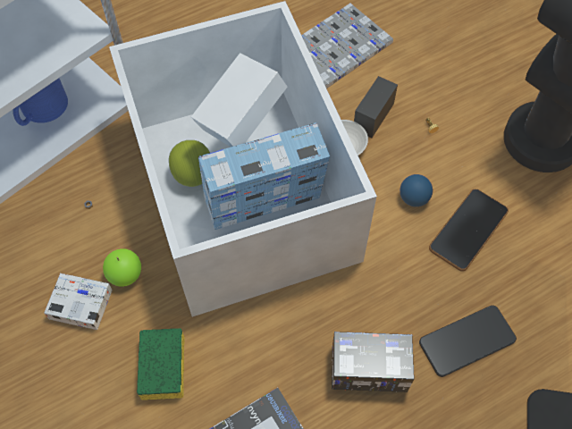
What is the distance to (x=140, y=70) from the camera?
1.257 meters

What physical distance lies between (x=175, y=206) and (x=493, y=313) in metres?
0.567

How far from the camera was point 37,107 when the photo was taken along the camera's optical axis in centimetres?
134.1

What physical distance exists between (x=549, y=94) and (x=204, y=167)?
1.867 feet

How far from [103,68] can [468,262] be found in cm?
78.8

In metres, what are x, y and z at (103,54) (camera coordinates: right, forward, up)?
(-0.363, 1.482, 0.318)

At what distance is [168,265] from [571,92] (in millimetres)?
708

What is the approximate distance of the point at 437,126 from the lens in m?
1.373

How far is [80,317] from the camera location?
1.185 metres

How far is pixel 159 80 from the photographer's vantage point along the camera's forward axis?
4.250 ft

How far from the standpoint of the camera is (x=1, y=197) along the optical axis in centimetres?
131.0

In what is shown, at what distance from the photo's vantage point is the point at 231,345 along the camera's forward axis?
1191 mm

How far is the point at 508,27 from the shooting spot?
4.954 ft

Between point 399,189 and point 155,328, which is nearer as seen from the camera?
point 155,328

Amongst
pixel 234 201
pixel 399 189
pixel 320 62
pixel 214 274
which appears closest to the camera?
pixel 214 274

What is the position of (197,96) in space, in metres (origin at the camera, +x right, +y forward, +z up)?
(-0.161, 1.368, 0.215)

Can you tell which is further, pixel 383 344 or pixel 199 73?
pixel 199 73
